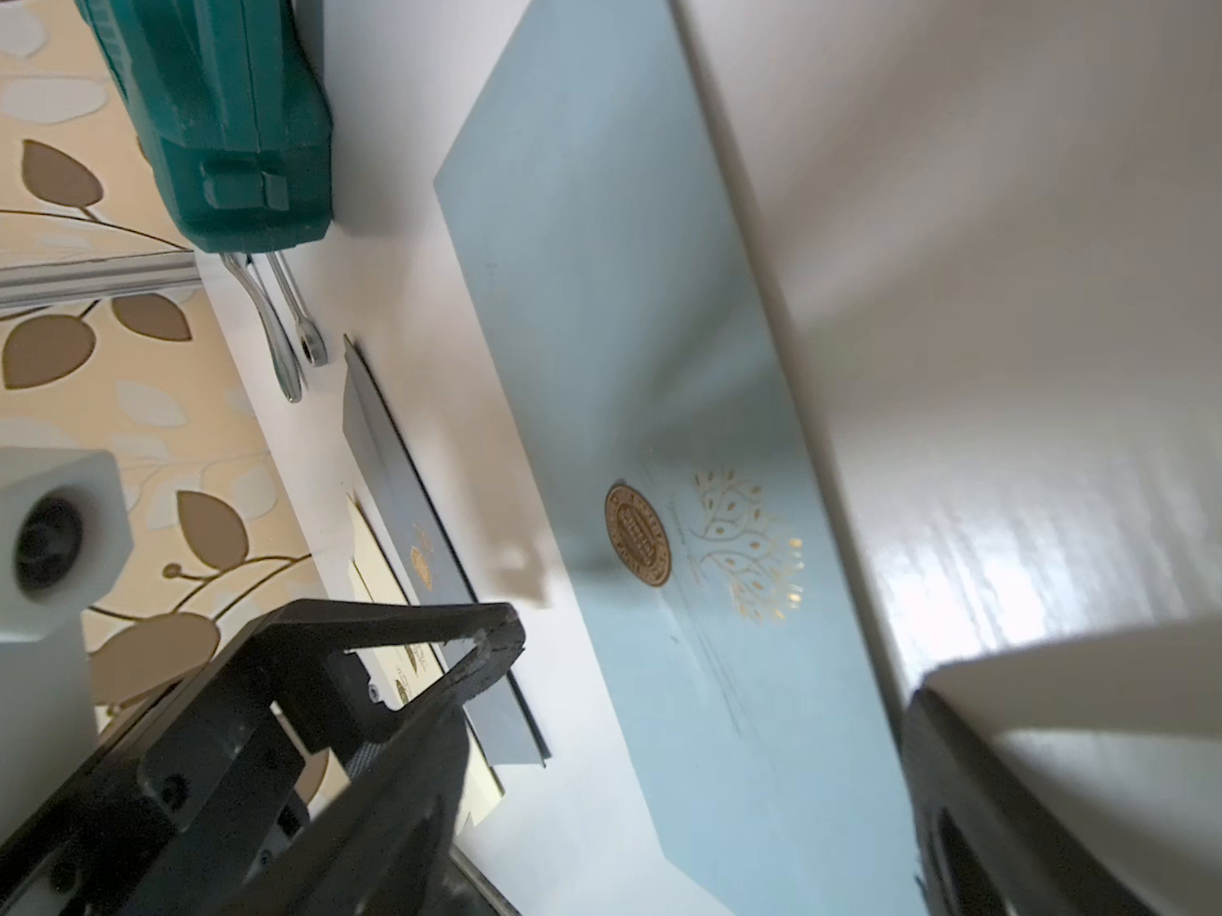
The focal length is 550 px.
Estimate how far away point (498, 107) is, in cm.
13.5
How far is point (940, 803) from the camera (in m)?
0.09
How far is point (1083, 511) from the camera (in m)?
0.07
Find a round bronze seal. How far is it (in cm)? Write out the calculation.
Pixel: (635, 529)
Endpoints: (613, 487), (661, 584)
Apparent size = sqrt((661 - 613)^2 + (584 - 487)^2) = 108 px
Physical size ≈ 2.7 cm
Distance from the camera = focal length * physical size / apparent size = 550 * 2.7 / 108 = 13.8 cm
